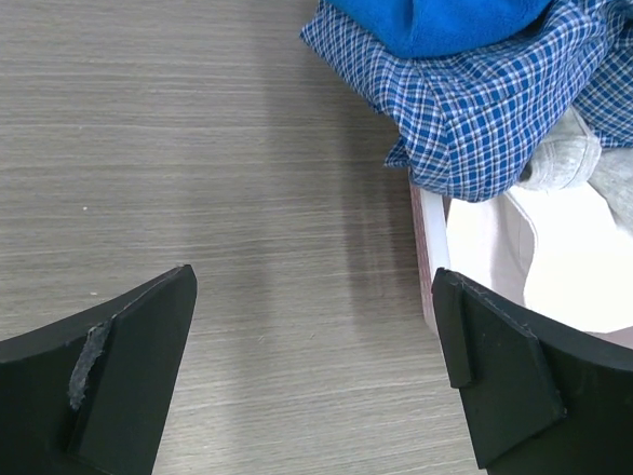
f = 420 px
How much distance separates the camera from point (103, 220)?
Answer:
12.5 in
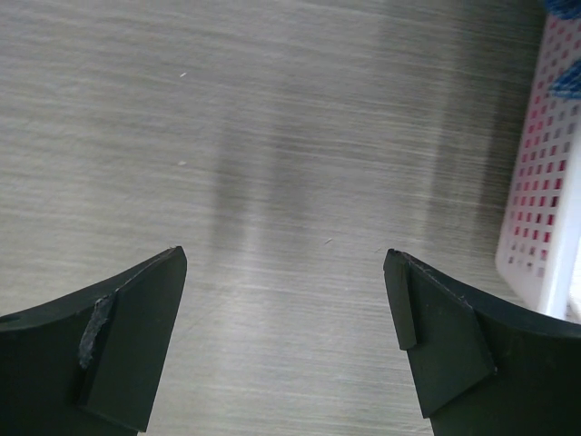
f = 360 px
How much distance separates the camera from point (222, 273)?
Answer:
10.8 in
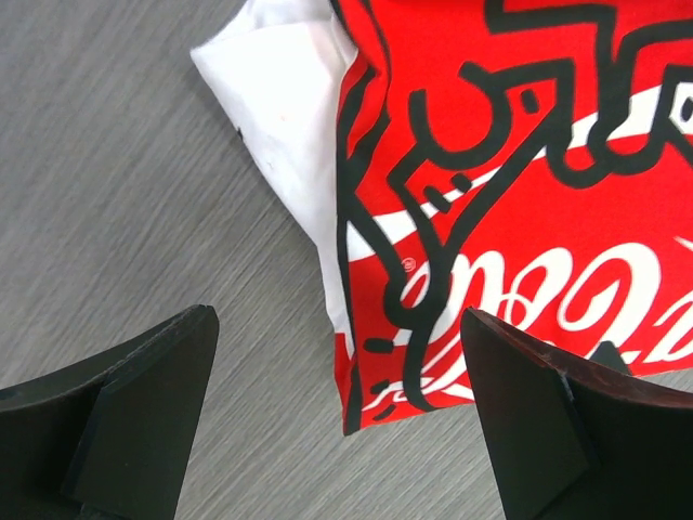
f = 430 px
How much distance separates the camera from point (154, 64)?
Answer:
7.7 in
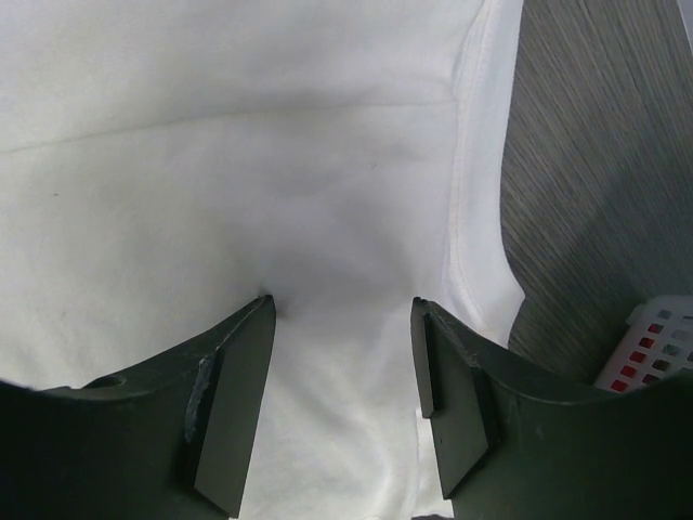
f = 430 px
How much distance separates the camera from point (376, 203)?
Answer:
6.3 in
